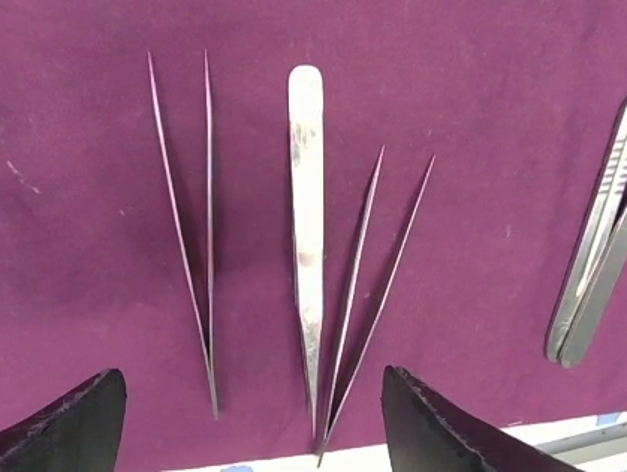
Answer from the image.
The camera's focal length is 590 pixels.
How far into the scene is the point at [123, 273], counting from the camera? In millimeters, please.
=> Maybe 192 millimetres.
What distance separates the point at [51, 450] from the camera? In millimeters, please.
=> Around 94 millimetres.
The point at [96, 463] or the point at [365, 315], which one's closer?
=> The point at [96, 463], by the look of it.
Identify the one closer to the camera: the point at [283, 390] or the point at [223, 132].
=> The point at [223, 132] sits closer.
Guess how far the point at [440, 147] is from the lens. In millimeters, please.
=> The camera is 191 millimetres from the point at [440, 147].
In the actual world, the point at [96, 463] is how far from the point at [123, 273]? In millimeters, please.
=> Straight line: 84 millimetres.
For the log: distance between the point at [283, 390] and the point at [440, 147]? In millimeters, please.
=> Somewhere around 107 millimetres.
